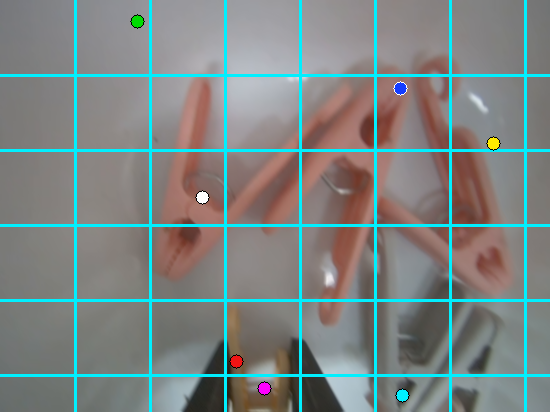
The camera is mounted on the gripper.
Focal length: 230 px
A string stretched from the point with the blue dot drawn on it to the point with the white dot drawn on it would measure 7 centimetres.
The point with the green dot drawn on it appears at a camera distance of 7 centimetres.
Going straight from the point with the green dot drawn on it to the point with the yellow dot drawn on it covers 12 centimetres.
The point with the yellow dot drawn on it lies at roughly 9 centimetres from the camera.
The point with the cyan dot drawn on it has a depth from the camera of 9 centimetres.
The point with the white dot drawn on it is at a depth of 7 centimetres.
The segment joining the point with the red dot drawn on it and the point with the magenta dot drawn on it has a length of 2 centimetres.
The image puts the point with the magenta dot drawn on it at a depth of 9 centimetres.
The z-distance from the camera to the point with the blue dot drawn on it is 7 centimetres.
